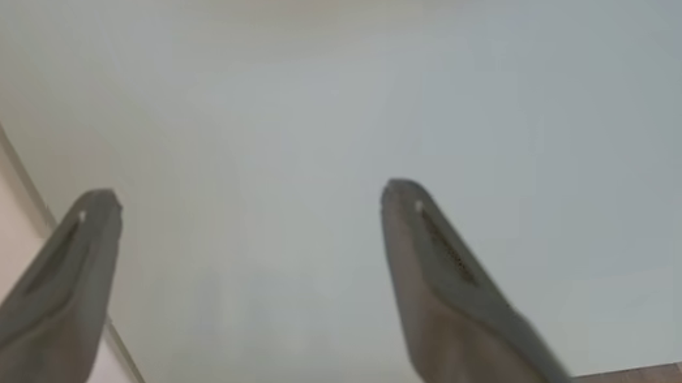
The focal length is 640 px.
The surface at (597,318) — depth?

About 16.6 inches from the camera.

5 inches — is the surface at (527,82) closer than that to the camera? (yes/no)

no

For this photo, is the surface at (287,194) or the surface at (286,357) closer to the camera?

The surface at (287,194) is closest.

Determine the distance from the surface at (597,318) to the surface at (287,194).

About 9.0 inches apart.

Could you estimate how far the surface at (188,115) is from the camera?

Maybe 10.2 inches.

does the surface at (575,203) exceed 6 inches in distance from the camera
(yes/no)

yes

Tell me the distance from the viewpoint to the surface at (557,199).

Close to 13.2 inches.

